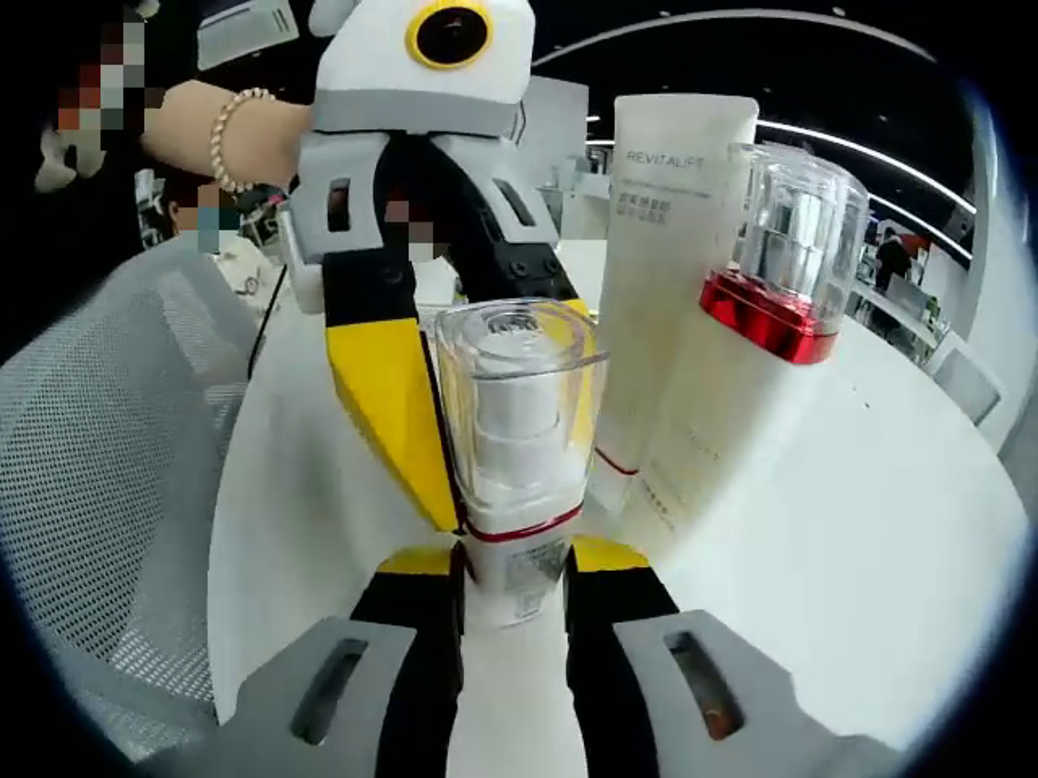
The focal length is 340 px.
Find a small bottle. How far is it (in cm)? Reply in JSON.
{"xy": [521, 360], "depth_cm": 6.0}
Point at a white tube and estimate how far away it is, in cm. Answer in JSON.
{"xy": [678, 182], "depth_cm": 8.7}
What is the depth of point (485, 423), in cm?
6.1
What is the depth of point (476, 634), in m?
0.11
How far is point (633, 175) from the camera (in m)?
0.10
